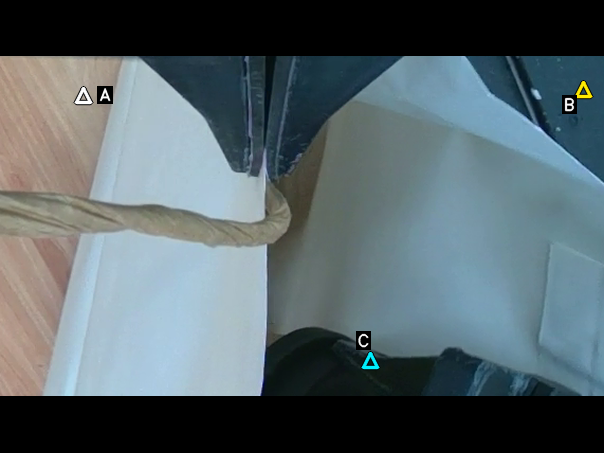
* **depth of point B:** 16 in
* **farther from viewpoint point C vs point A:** point A
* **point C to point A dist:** 10 in
